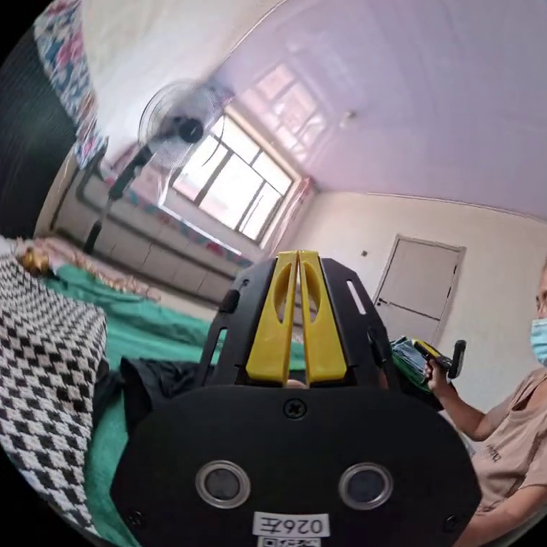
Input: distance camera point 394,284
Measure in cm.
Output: Roughly 353.9 centimeters from the viewpoint.
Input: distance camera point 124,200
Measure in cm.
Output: Roughly 179.4 centimeters from the viewpoint.
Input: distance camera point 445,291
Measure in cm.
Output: Roughly 284.4 centimeters from the viewpoint.
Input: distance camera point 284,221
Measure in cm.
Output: Roughly 525.1 centimeters from the viewpoint.
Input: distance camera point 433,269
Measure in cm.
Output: Roughly 309.0 centimeters from the viewpoint.
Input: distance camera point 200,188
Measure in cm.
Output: Roughly 379.3 centimeters from the viewpoint.
